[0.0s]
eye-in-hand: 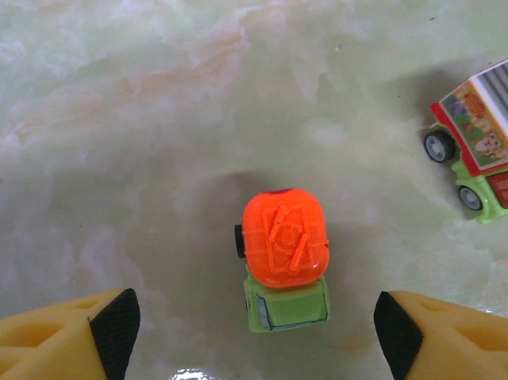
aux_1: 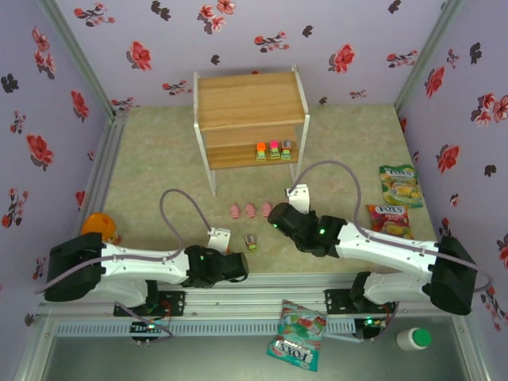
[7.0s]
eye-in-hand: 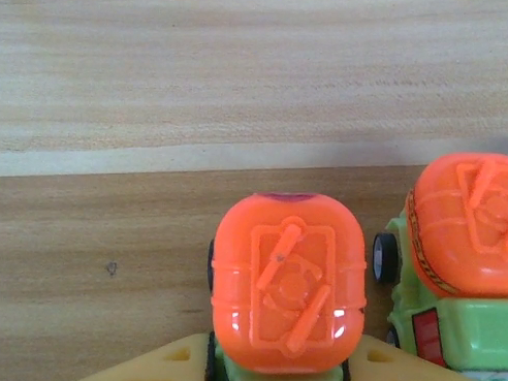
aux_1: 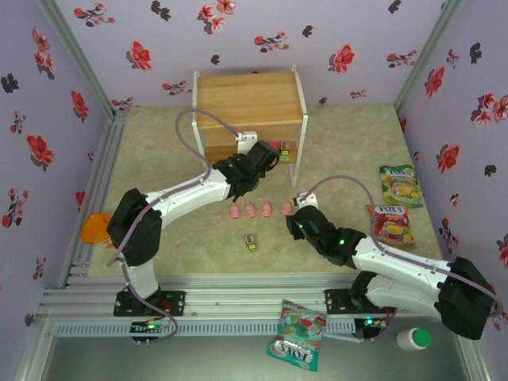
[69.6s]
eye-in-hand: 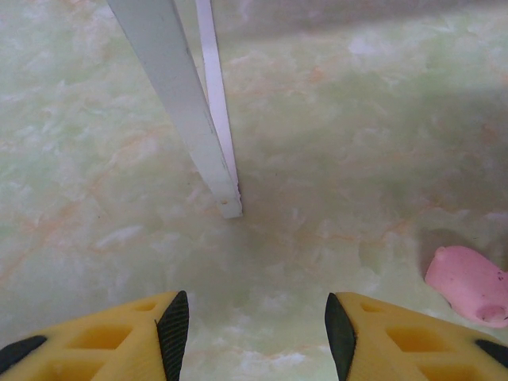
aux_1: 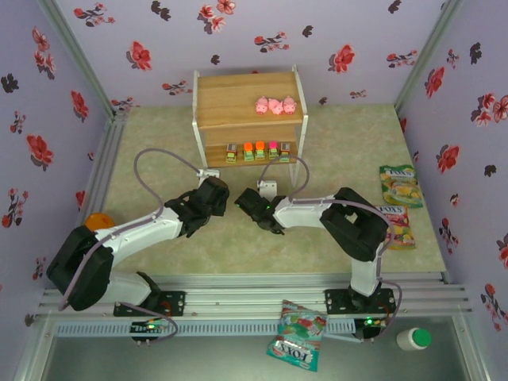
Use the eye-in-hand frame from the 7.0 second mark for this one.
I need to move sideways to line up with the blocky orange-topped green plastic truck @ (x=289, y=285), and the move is 2 mm to the right.
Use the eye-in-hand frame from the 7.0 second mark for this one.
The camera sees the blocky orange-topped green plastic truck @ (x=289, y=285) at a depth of 63 mm.
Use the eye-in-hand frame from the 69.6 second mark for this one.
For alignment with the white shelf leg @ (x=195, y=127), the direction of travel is left.
